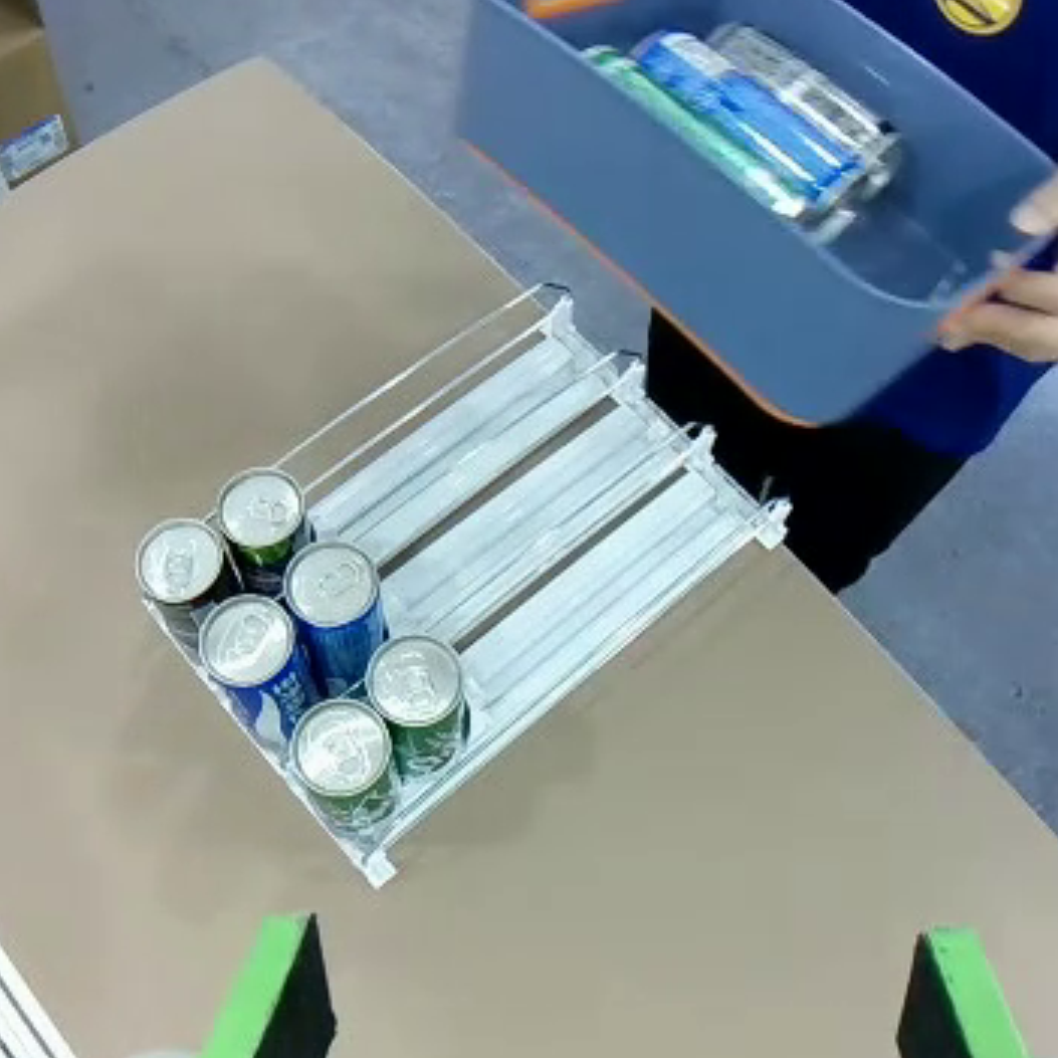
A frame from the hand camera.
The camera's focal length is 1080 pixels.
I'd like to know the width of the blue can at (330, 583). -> 42 mm
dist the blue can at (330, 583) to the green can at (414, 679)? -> 79 mm
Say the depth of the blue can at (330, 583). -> 505 mm
